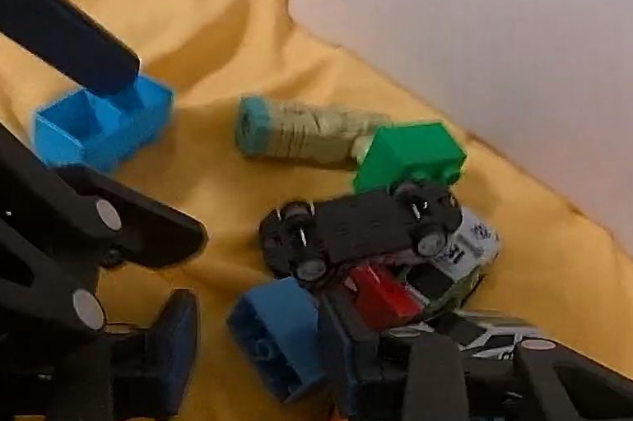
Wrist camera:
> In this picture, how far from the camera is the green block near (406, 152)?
20.7cm, roughly.
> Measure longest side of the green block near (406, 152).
Somewhere around 3.7cm.
